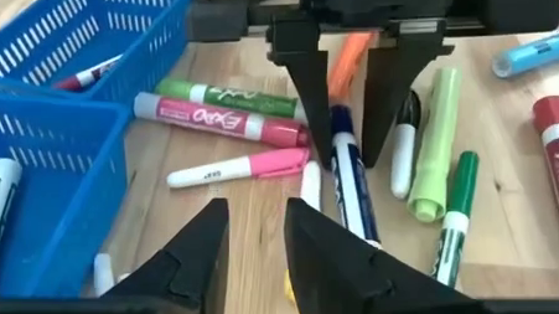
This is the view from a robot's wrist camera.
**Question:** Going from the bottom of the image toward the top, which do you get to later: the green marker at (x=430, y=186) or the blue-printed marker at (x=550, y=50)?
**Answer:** The blue-printed marker.

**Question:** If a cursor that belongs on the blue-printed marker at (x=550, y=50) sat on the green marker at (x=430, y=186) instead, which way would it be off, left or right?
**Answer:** Left.

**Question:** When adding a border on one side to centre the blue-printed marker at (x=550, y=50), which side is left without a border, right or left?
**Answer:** Left.

